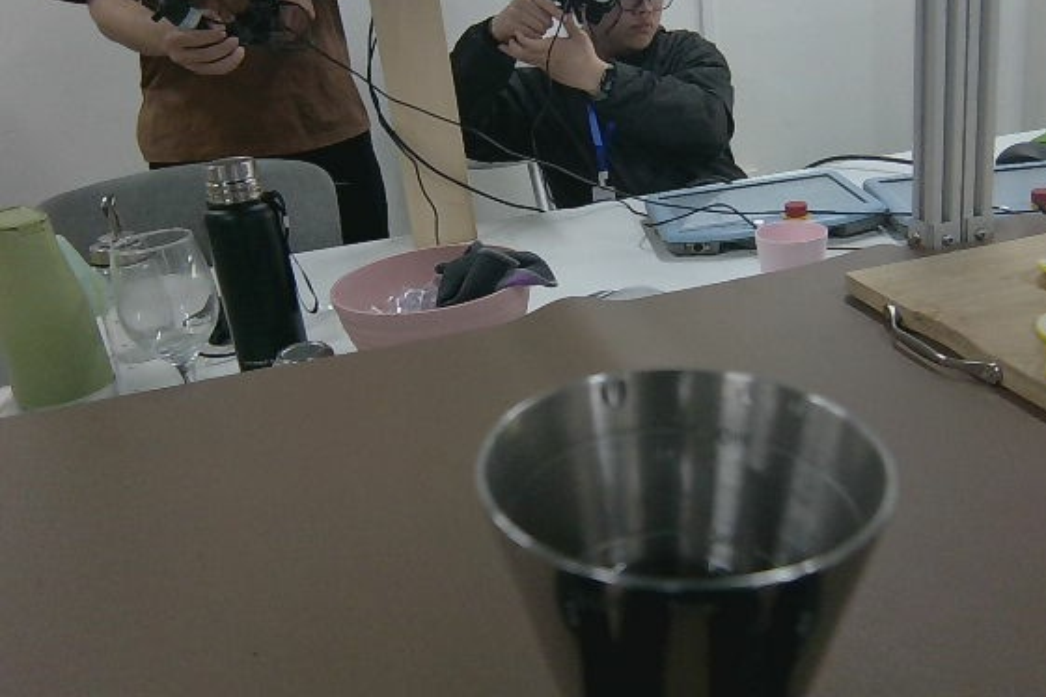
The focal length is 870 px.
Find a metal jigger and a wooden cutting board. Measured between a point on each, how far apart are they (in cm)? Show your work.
Metal jigger: pixel (688, 519), depth: about 12.4 cm
Wooden cutting board: pixel (970, 312), depth: about 59.4 cm
Offset across the image: about 24.2 cm
Depth offset = 59.4 - 12.4 = 47.0 cm
Straight-line distance = sqrt(offset across the image^2 + depth offset^2) = sqrt(24.2^2 + 47.0^2) = 52.9 cm
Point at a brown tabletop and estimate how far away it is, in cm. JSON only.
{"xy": [282, 511], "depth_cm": 47.7}
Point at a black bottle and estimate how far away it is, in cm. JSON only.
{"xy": [245, 259], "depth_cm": 83.4}
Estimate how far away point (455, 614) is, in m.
0.387
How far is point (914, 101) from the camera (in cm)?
72.9
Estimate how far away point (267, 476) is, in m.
0.514
